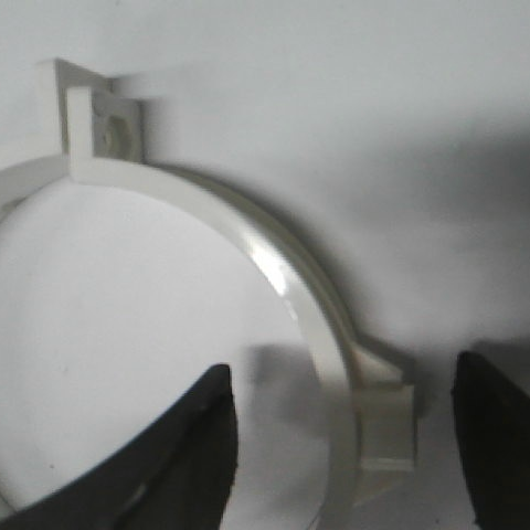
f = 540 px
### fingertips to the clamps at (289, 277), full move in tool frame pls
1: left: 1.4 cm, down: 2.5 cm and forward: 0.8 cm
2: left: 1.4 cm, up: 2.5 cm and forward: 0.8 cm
2: left: 1.4 cm, up: 2.5 cm and forward: 0.8 cm

